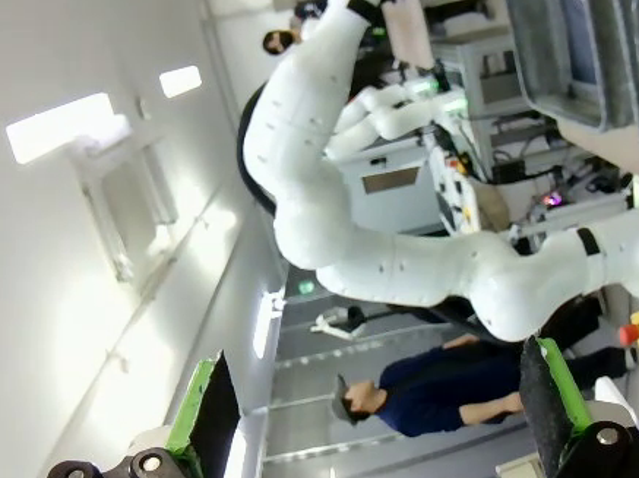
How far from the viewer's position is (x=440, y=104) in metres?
2.154

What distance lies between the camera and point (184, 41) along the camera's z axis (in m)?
4.724

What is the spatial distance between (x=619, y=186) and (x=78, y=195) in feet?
8.815

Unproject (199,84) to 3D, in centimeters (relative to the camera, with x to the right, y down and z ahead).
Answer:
(-114.9, -145.1, 483.3)

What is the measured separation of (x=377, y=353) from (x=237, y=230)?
1.674 meters

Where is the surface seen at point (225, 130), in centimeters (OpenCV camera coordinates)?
(-96.0, -109.1, 531.2)

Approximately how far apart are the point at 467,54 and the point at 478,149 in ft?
1.313

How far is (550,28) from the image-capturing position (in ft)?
2.494

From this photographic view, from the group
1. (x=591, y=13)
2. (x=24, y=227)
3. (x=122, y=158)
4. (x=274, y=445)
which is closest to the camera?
(x=591, y=13)

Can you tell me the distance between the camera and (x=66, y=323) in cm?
212.9

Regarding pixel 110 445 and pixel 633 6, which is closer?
pixel 633 6

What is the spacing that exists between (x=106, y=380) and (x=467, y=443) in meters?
2.741

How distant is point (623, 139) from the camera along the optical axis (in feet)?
2.173

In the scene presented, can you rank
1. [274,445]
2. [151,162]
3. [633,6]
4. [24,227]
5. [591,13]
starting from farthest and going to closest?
[274,445] → [151,162] → [24,227] → [591,13] → [633,6]

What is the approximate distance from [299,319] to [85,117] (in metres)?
3.146

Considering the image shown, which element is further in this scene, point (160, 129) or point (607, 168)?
point (160, 129)

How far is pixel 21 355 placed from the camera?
1.799 meters

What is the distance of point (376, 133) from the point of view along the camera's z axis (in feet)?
7.322

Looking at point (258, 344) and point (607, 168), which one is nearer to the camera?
point (607, 168)

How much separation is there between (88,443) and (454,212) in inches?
82.46

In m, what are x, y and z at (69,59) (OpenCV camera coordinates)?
(-1.393, -0.971, 2.615)

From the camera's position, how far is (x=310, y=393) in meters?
4.513

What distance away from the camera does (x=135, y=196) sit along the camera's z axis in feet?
9.839
